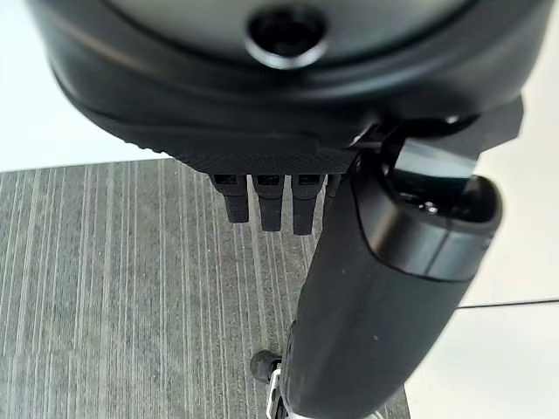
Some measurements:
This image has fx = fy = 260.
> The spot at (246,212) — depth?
Roughly 15.6 cm.
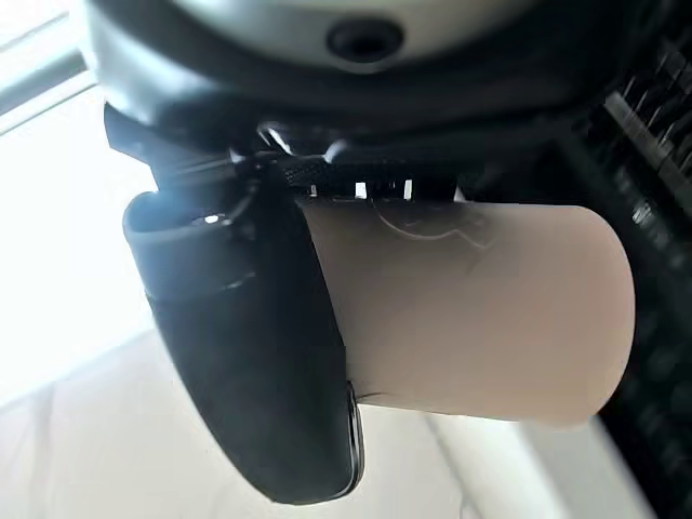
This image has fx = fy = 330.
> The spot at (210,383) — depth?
Roughly 6.7 cm.
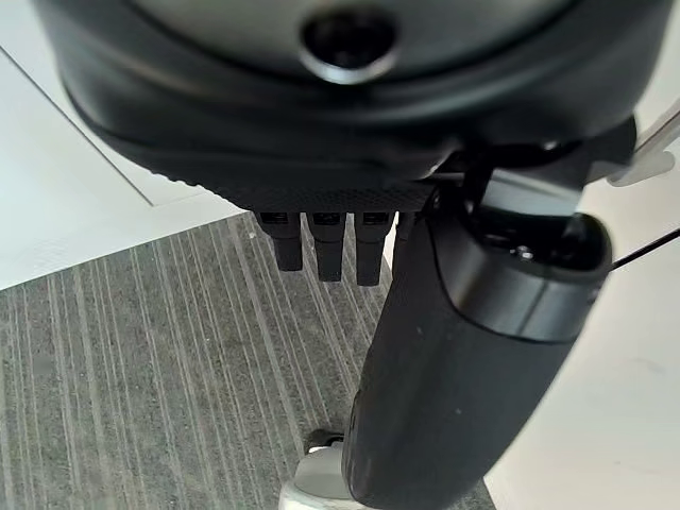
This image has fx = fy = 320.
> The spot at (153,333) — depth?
Roughly 57.3 cm.
